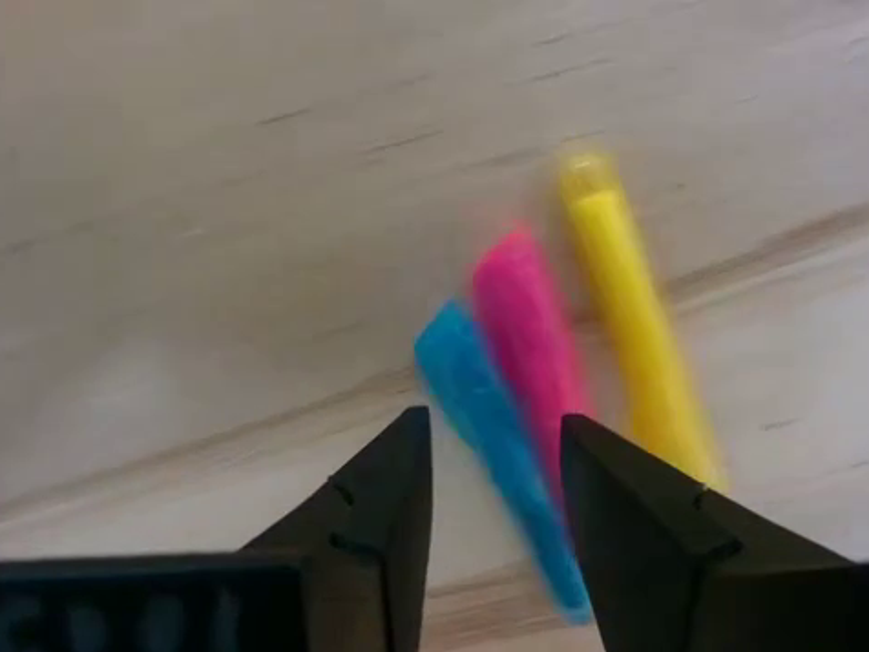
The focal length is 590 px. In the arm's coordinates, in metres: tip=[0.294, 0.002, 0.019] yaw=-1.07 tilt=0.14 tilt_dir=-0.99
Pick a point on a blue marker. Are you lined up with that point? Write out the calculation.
Blue marker: pixel (453, 358)
Spot straight below the gripper: (489, 406)
Gap right in the image ≈ -0.008 m
Gap up in the image ≈ 0.011 m
Image right, in the arm's axes = (cos(yaw), sin(yaw)) = (cos(-1.07), sin(-1.07)) = (0.480, -0.877)
Image up, in the arm's axes = (-sin(yaw), cos(yaw)) = (0.877, 0.480)
Move = gap right · image right + gap up · image up = -0.008 · (0.480, -0.877) + 0.011 · (0.877, 0.480) = (0.006, 0.012) m
Target = tip + move = (0.294, 0.002) + (0.006, 0.012) = (0.300, 0.014) m
Length of the move = √(0.006² + 0.012²) = 0.013 m
Lined up (within 0.02 m)? 0.013 < 0.02, so yes
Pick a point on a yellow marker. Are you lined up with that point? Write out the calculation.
Yellow marker: pixel (669, 422)
Spot straight below the gripper: (489, 406)
Gap right in the image ≈ 0.037 m
Gap up in the image ≈ -0.005 m
Image right, in the arm's axes = (cos(yaw), sin(yaw)) = (cos(-1.07), sin(-1.07)) = (0.480, -0.877)
Image up, in the arm's axes = (-sin(yaw), cos(yaw)) = (0.877, 0.480)
Move = gap right · image right + gap up · image up = 0.037 · (0.480, -0.877) + (-0.005) · (0.877, 0.480) = (0.013, -0.035) m
Target = tip + move = (0.294, 0.002) + (0.013, -0.035) = (0.307, -0.033) m
Length of the move = √(0.013² + (-0.035)²) = 0.037 m
Lined up (within 0.02 m)? 0.037 ≥ 0.02, so no
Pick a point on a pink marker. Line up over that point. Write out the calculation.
Pink marker: pixel (513, 293)
Spot straight below the gripper: (489, 406)
Gap right in the image ≈ 0.004 m
Gap up in the image ≈ 0.024 m
Image right, in the arm's axes = (cos(yaw), sin(yaw)) = (cos(-1.07), sin(-1.07)) = (0.480, -0.877)
Image up, in the arm's axes = (-sin(yaw), cos(yaw)) = (0.877, 0.480)
Move = gap right · image right + gap up · image up = 0.004 · (0.480, -0.877) + 0.024 · (0.877, 0.480) = (0.023, 0.008) m
Target = tip + move = (0.294, 0.002) + (0.023, 0.008) = (0.317, 0.010) m
Length of the move = √(0.023² + 0.008²) = 0.024 m
Lined up to begin with (within 0.02 m)? 0.024 ≥ 0.02, so no
